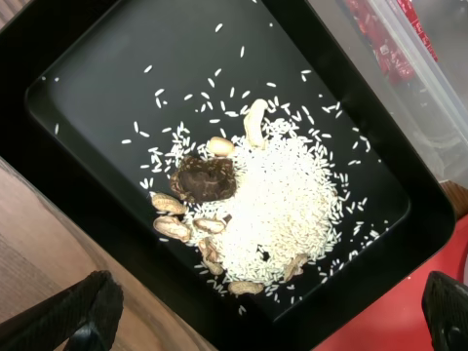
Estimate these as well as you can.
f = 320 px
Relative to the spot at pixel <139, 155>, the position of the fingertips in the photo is lower.
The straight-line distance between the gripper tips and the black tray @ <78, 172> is 7.2 in.
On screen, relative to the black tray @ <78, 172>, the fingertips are lower.
